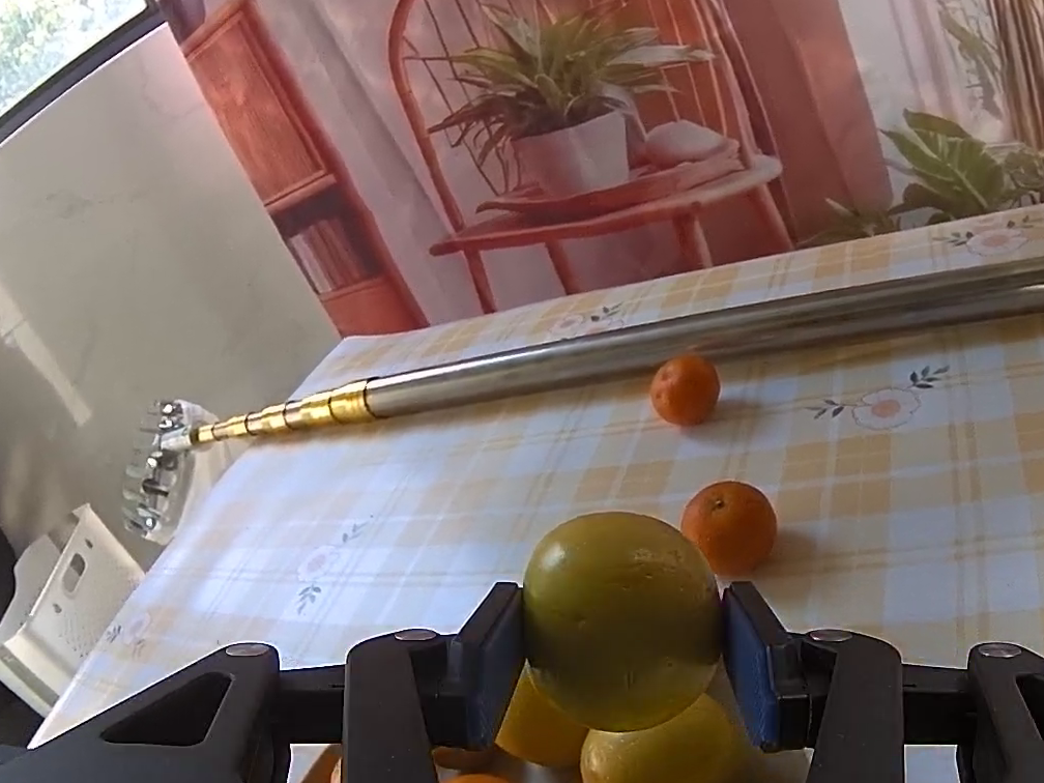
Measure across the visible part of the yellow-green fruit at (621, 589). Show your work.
Physical span ≈ 3.9 cm
Edge pixels: (621, 513), (621, 730)
Span in pixels = 730 - 513 = 217 px
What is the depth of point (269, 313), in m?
1.318
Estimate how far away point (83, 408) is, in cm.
122.0
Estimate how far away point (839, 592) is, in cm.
27.3
